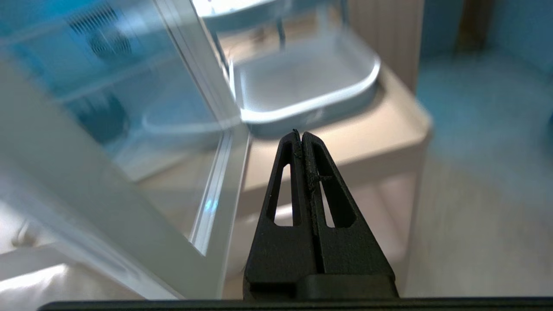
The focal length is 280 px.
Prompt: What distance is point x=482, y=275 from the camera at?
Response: 1128 mm

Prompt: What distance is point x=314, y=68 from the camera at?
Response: 782 mm

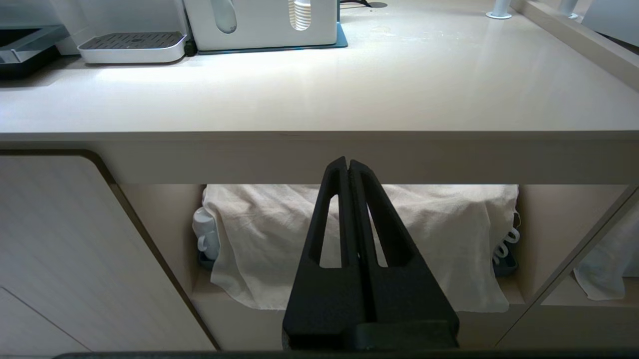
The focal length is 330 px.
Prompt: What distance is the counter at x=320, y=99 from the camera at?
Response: 488 mm

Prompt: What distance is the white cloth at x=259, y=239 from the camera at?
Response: 768 mm

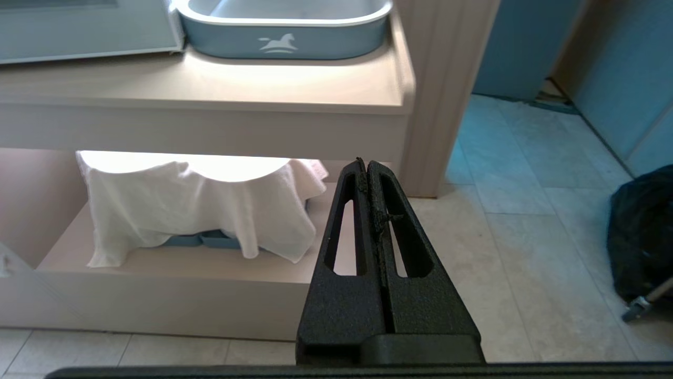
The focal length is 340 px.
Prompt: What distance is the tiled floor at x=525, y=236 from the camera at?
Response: 1412 mm

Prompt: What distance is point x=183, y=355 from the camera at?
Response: 1069 mm

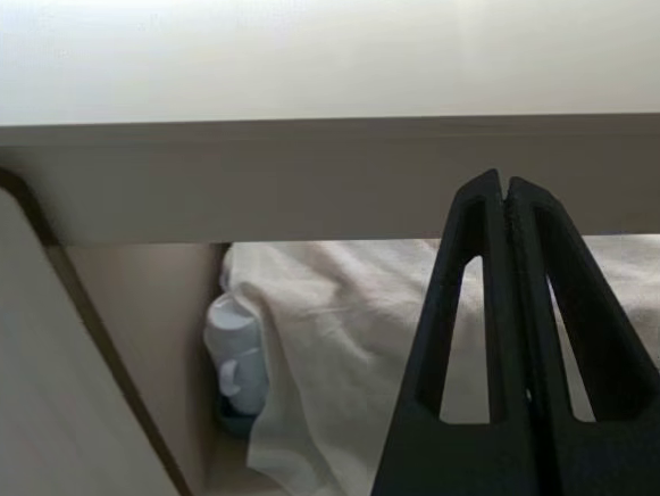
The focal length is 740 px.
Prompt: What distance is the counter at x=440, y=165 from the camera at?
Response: 441 mm

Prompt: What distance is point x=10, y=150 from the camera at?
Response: 479 mm

